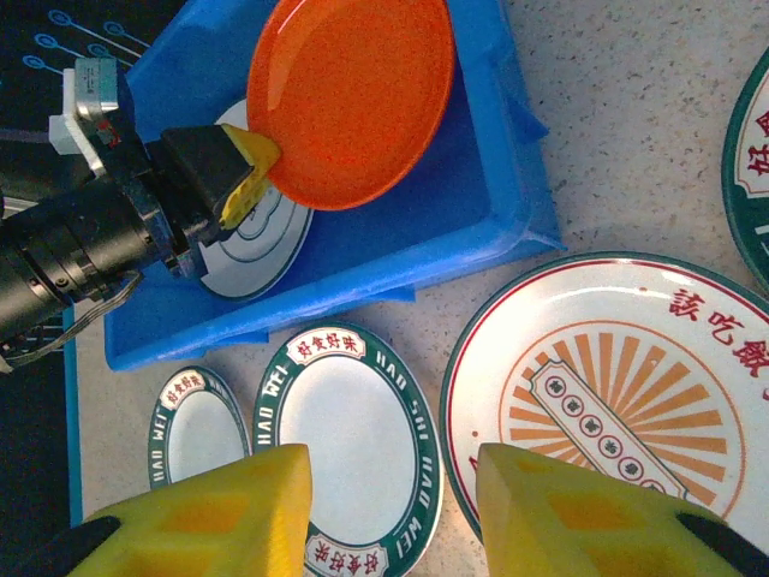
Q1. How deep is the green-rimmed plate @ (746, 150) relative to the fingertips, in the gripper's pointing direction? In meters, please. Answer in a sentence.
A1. In the pointing direction, the distance still to close between the jaws and the green-rimmed plate @ (746, 150) is 0.134 meters.

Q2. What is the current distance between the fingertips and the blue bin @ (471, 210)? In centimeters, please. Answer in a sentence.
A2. Right now, the blue bin @ (471, 210) is 21.6 centimeters from the gripper tips.

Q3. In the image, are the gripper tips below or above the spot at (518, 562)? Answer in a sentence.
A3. The gripper tips appear above the spot at (518, 562) in the image.

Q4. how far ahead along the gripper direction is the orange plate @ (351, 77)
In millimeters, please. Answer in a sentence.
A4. The remaining forward travel before the fingers are even with the orange plate @ (351, 77) is 256 millimeters.

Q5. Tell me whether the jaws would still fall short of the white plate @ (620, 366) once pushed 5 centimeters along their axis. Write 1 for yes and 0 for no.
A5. 1

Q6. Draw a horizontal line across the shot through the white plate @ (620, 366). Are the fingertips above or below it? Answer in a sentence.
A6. The fingertips appear below the white plate @ (620, 366) in the shot.

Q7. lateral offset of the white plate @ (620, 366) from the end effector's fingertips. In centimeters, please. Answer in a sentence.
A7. I need to move sideways to line up with the white plate @ (620, 366), and the move is 11.3 centimeters to the right.

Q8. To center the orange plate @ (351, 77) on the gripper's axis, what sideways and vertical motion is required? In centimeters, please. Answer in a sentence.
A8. The alignment correction needed for the orange plate @ (351, 77) in the tool frame is 2.4 centimeters to the left and 6.4 centimeters up.

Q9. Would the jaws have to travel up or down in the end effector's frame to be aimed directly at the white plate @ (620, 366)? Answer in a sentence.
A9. In gripper coordinates, pointing straight at the white plate @ (620, 366) requires the gripper to move down.

